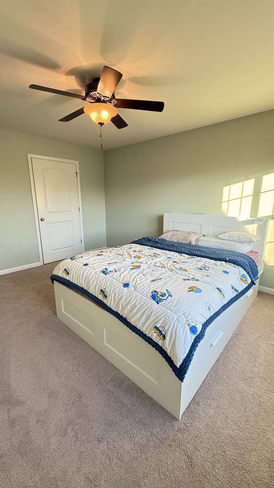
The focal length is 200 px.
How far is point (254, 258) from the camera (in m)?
2.713
